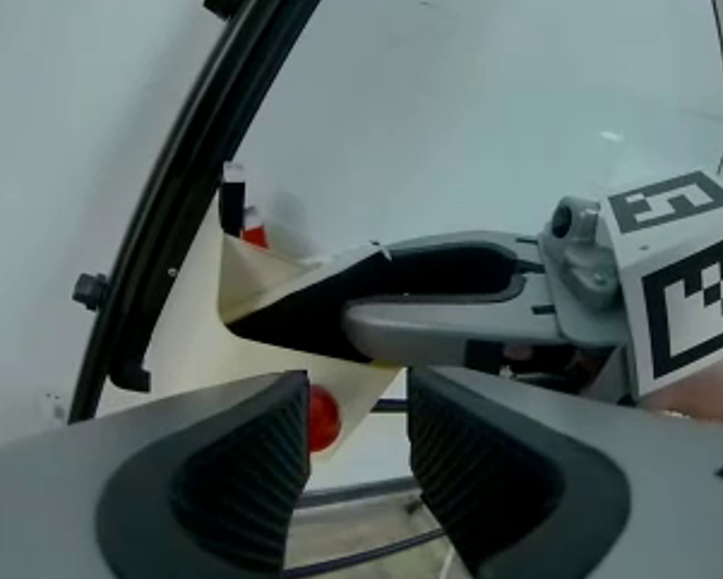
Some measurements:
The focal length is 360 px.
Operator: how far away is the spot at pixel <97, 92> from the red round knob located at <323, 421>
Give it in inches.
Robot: ~8.3 inches
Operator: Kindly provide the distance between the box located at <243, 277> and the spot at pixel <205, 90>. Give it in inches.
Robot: Close to 4.1 inches.
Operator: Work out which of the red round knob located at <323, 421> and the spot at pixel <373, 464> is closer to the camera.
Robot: That would be the red round knob located at <323, 421>.
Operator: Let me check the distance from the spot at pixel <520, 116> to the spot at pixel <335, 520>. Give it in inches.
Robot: The distance is about 51.6 inches.
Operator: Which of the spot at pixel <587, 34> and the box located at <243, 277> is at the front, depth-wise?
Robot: The box located at <243, 277>, it seems.
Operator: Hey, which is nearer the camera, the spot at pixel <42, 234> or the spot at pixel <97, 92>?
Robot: The closer one is the spot at pixel <97, 92>.
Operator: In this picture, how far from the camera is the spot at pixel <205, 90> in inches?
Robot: Close to 6.5 inches.
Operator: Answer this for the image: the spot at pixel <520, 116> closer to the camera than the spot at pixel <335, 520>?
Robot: Yes.
